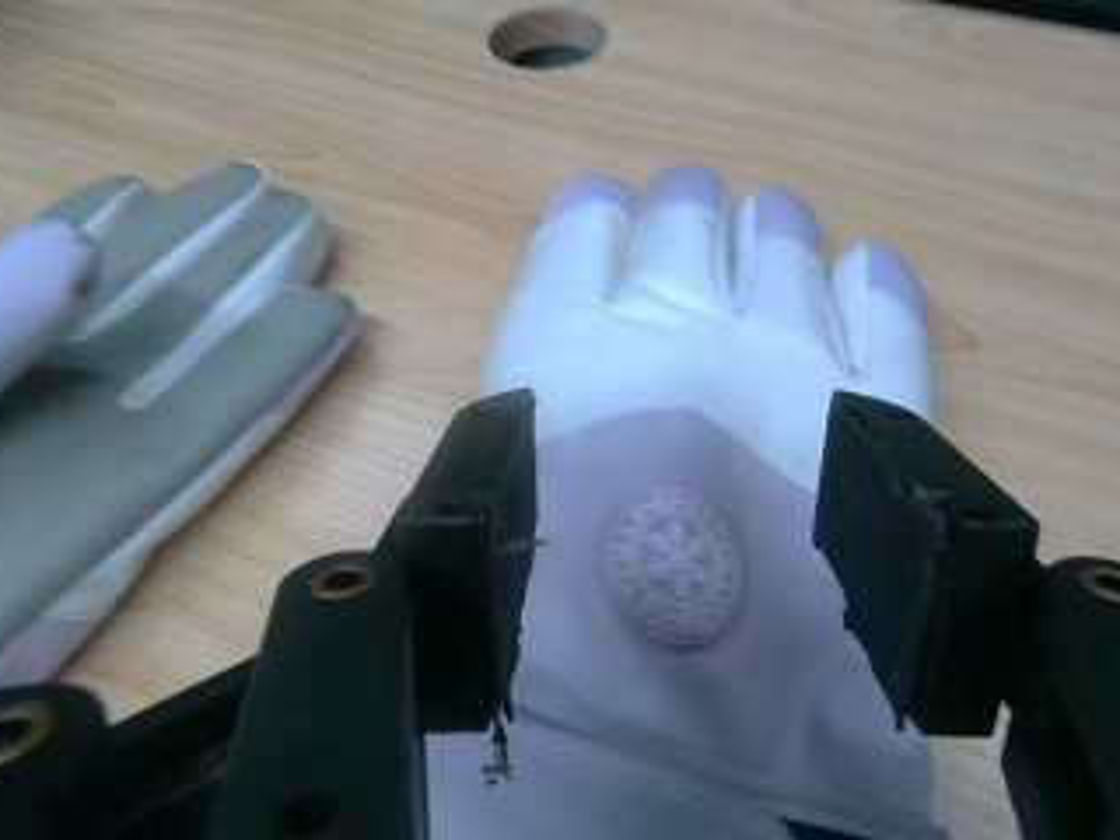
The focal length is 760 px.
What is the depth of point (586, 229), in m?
0.205
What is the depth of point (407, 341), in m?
0.224
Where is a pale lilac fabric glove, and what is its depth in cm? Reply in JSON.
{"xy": [705, 726], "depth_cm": 10.5}
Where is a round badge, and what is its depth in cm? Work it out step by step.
Location: (673, 568)
Opposite edges: (603, 567), (740, 567)
Apparent span = 740 - 603 = 137 px
Physical span ~ 2.3 cm
Depth = focal length * physical span / apparent span = 760 * 2.3 / 137 = 12.8 cm
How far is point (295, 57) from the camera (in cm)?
31.4
